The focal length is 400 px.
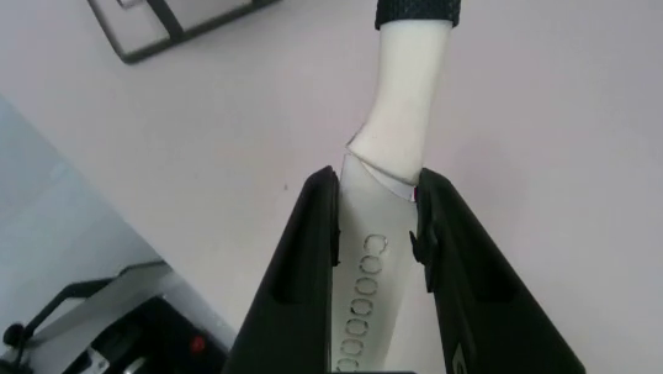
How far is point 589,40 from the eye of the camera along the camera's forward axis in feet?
1.16

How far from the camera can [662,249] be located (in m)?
0.29

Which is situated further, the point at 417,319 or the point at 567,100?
the point at 567,100

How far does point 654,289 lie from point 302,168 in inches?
10.93

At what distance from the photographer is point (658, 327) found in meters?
0.27

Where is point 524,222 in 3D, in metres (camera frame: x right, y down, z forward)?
(0.146, 0.027, 0.295)

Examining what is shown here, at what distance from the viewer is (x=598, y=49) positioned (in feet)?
1.15

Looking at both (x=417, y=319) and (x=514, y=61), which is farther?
(x=514, y=61)

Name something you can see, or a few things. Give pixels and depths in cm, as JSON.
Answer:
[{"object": "blade", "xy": [371, 284], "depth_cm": 12.5}]

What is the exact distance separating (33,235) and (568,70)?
4.265 feet

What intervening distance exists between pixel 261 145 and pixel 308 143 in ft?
0.12

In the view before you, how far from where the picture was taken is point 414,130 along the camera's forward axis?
0.11 meters

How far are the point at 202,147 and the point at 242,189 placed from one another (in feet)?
0.15

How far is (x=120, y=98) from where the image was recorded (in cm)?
32.5

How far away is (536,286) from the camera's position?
0.28 meters

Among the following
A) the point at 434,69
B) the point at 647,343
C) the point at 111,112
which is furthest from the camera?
the point at 111,112

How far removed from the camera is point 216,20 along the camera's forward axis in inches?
13.58

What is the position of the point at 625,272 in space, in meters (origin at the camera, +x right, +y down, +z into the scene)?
(0.219, 0.063, 0.284)
